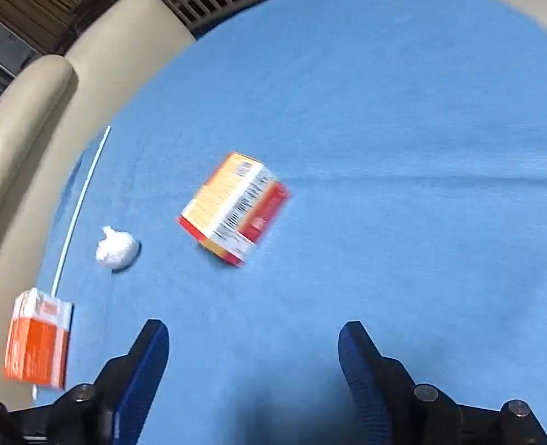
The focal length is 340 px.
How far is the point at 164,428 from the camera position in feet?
0.85

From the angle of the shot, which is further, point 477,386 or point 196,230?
point 196,230

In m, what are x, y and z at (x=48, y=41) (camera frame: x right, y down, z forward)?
(-2.667, -2.247, 3.023)

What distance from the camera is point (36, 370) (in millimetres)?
341

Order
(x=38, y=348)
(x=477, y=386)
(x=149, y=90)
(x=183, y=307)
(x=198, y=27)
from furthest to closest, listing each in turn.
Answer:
(x=198, y=27) > (x=149, y=90) > (x=38, y=348) > (x=183, y=307) > (x=477, y=386)

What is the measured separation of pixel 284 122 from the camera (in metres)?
0.36

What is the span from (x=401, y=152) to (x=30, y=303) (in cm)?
48.6

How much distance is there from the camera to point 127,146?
56.2 centimetres

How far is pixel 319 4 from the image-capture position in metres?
0.46

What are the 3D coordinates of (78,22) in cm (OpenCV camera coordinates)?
(-187.5, -200.4, 251.4)

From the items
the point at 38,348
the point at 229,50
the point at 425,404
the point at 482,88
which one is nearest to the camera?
the point at 425,404

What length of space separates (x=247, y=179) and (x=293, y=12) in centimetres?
38.1

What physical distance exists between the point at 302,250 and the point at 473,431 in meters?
0.21

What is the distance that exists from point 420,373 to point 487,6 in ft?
1.31

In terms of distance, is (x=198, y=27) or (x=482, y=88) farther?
(x=198, y=27)

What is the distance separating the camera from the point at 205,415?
247mm

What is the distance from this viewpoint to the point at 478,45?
0.880 feet

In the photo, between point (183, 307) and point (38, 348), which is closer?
point (183, 307)

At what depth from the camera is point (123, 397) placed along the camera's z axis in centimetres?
7.3

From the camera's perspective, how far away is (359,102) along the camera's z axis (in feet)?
1.04

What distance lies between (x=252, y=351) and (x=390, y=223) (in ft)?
0.48

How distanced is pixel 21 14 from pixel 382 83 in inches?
172.40

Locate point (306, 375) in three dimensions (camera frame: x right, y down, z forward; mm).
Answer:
(25, 108, 224)
